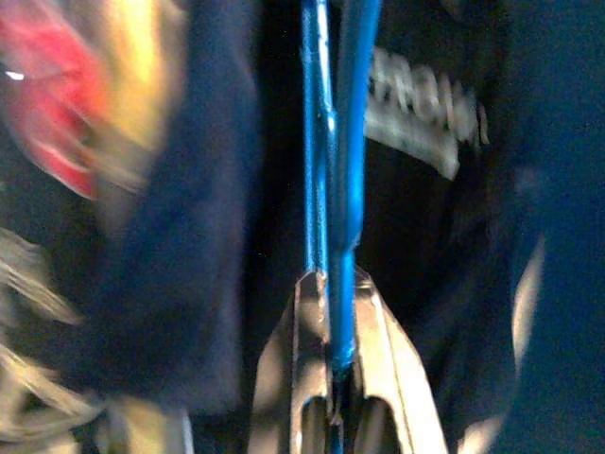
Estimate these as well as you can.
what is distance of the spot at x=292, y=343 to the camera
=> About 7.2cm.
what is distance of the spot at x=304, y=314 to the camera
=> About 7.6cm.
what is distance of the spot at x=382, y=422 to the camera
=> About 6.5cm.
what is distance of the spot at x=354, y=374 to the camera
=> About 6.9cm.
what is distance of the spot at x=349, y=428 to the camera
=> About 7.0cm.
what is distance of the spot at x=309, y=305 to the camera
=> About 7.8cm.
